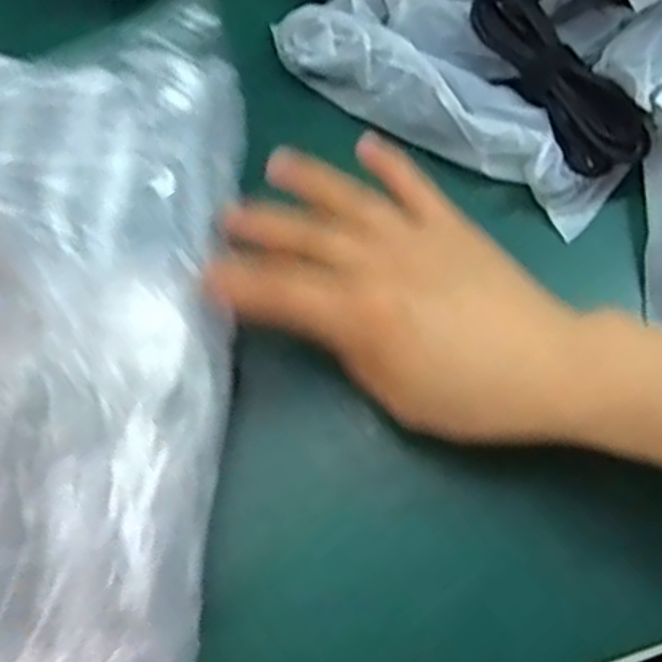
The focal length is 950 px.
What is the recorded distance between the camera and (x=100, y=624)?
0.352 meters

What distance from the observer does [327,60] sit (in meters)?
0.453

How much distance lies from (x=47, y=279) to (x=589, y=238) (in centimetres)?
25.3

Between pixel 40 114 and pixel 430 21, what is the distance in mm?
185

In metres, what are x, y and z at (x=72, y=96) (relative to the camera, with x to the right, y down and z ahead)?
(-0.107, -0.099, 0.408)

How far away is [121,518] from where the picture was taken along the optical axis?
14.24 inches

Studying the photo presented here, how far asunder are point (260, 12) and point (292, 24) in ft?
0.182

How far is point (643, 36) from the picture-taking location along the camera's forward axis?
0.413 m

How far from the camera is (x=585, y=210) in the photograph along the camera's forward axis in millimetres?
438

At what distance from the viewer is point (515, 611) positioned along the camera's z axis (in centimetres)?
40.0

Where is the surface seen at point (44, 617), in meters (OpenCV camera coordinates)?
(-0.097, 0.097, 0.350)

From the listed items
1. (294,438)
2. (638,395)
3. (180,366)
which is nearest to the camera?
(638,395)

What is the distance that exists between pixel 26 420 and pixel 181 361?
0.197 feet

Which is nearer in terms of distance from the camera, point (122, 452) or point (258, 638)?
point (122, 452)

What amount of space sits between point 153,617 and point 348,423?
116 millimetres

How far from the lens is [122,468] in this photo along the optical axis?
36.7cm

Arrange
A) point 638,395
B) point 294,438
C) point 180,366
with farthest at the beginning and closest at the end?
1. point 294,438
2. point 180,366
3. point 638,395

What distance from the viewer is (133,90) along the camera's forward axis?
408 mm

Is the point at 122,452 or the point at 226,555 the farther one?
the point at 226,555

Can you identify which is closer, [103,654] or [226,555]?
[103,654]

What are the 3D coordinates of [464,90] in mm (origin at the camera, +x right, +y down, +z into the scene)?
(63, -114, 439)

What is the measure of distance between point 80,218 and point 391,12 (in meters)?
0.182

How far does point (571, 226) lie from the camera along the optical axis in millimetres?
443
